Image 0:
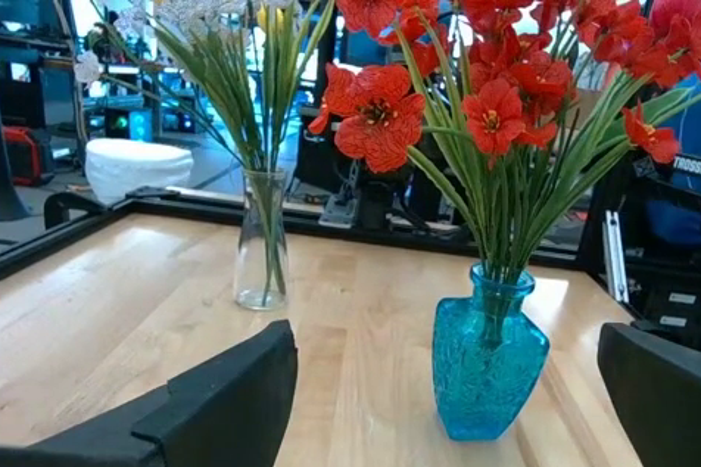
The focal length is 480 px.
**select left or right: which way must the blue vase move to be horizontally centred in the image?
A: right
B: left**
B: left

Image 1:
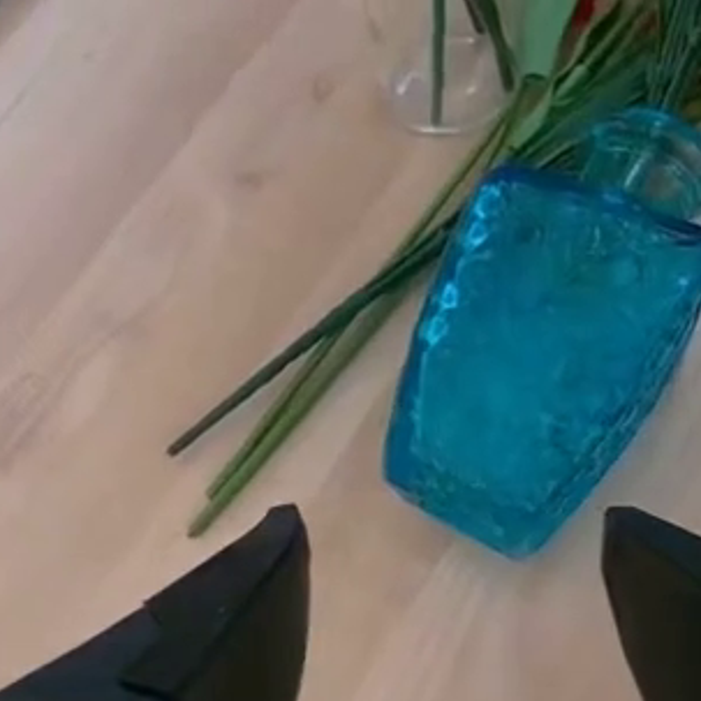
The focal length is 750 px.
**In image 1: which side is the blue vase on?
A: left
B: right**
B: right

